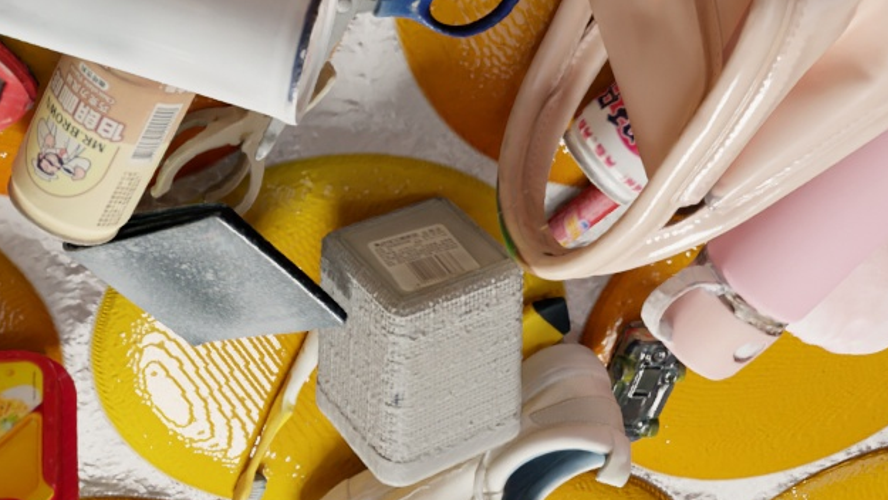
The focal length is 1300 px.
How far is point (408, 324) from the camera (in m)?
0.635
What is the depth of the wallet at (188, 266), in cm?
64.7
